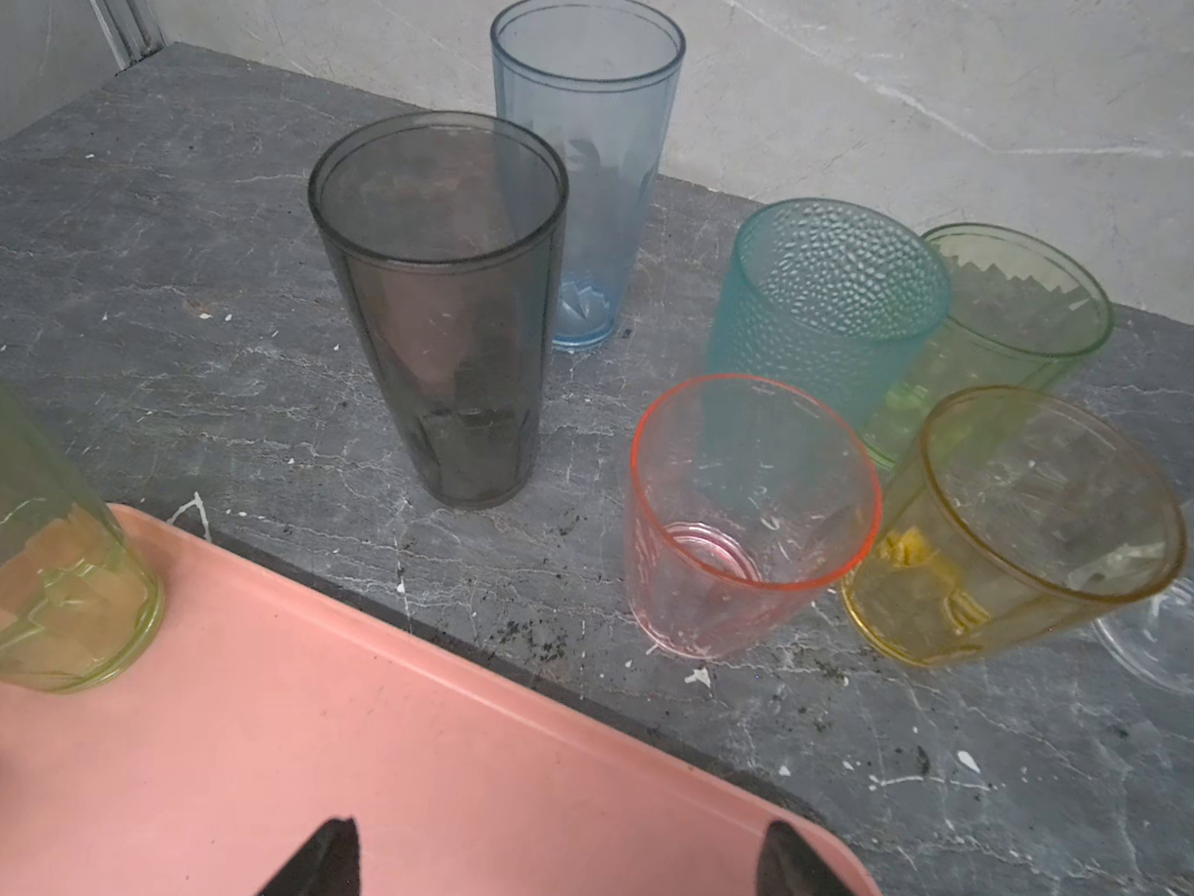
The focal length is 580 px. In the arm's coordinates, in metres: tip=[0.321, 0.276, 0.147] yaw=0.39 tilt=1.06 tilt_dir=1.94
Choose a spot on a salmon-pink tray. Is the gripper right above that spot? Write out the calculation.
Salmon-pink tray: pixel (557, 855)
Where the gripper would land: (537, 891)
Gap right in the image ≈ 0.007 m
Gap up in the image ≈ 0.010 m
Image right, in the arm's axes = (cos(yaw), sin(yaw)) = (cos(0.39), sin(0.39)) = (0.925, 0.380)
Image up, in the arm's axes = (-sin(yaw), cos(yaw)) = (-0.380, 0.925)
Move = gap right × image right + gap up × image up = 0.007 × (0.925, 0.380) + 0.010 × (-0.380, 0.925) = (0.003, 0.012) m
Goal = tip + move = (0.321, 0.276) + (0.003, 0.012) = (0.324, 0.288) m
Length of the move = √(0.003² + 0.012²) = 0.012 m
Lined up (within 0.02 m)? 0.012 < 0.02, so yes
